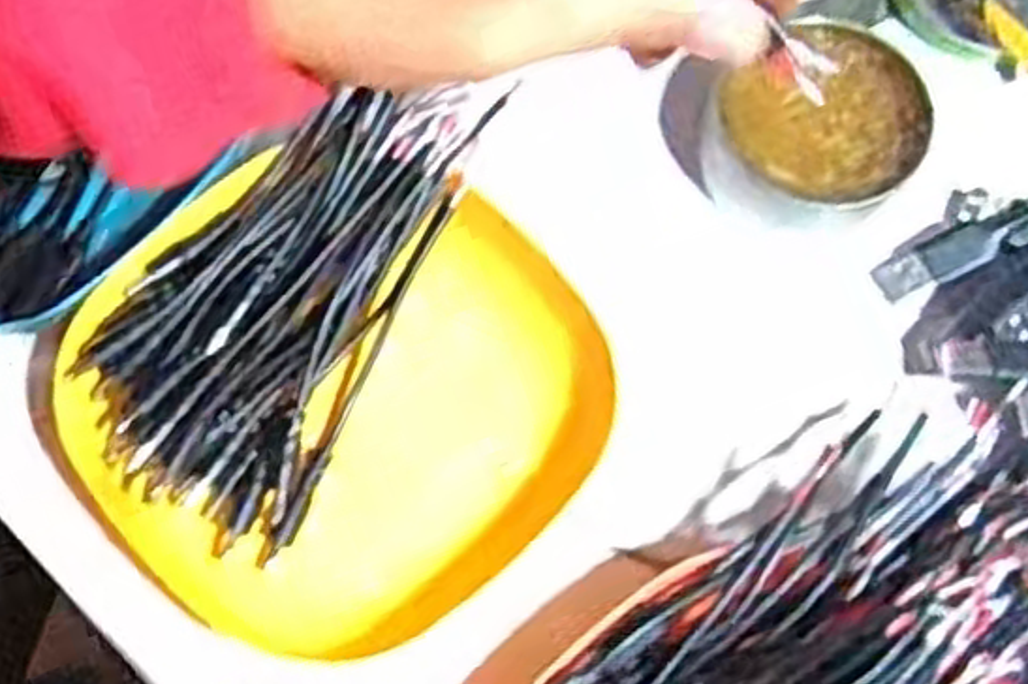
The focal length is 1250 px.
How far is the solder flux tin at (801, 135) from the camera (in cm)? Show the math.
Endpoints: (714, 117), (934, 117)
Real span ≈ 6.7 cm
Apparent span = 934 - 714 = 220 px
Depth = focal length · real span / apparent span = 1250 · 6.7 / 220 = 38.1 cm
